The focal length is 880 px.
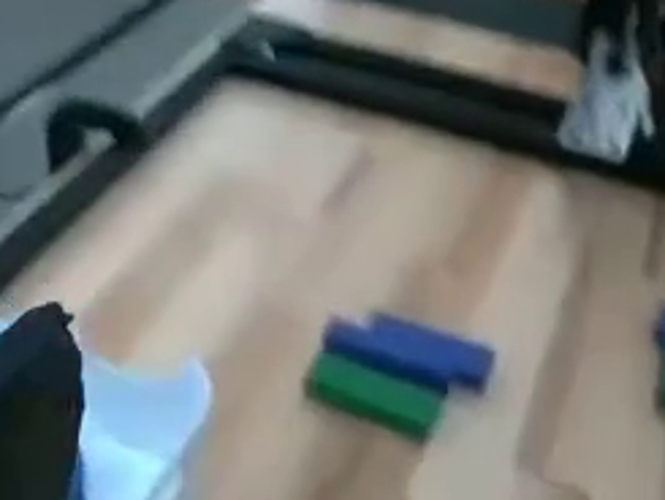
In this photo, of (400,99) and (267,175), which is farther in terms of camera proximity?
(400,99)

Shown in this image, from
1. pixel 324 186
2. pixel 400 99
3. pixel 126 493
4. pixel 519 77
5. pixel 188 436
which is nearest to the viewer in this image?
pixel 188 436

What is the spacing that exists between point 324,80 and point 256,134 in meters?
0.083

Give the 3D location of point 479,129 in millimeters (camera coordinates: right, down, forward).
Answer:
(115, -96, 689)

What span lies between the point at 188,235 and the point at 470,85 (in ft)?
0.923

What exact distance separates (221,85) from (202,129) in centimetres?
6.4

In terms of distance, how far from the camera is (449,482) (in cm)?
46.1

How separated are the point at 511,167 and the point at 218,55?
0.868 feet

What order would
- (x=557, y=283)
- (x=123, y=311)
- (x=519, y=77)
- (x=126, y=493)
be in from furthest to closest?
1. (x=519, y=77)
2. (x=557, y=283)
3. (x=123, y=311)
4. (x=126, y=493)

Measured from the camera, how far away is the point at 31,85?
2275 millimetres

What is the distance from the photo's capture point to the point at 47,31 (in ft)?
8.215

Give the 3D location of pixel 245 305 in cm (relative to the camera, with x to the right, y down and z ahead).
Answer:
(-5.4, 3.4, 54.6)

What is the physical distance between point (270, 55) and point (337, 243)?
0.751 ft

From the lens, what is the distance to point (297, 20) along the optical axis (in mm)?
814

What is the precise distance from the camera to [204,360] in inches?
20.16

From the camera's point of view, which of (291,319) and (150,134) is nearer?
(291,319)

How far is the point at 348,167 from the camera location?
0.660 m

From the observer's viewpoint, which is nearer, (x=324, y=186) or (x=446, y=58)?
(x=324, y=186)

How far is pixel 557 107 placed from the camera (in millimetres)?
709

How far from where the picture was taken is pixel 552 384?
514 millimetres

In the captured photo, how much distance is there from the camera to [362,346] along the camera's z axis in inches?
19.55

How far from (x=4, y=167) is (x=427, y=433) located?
1773 mm

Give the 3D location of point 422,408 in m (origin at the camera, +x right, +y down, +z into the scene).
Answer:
(0.048, 0.084, 0.478)
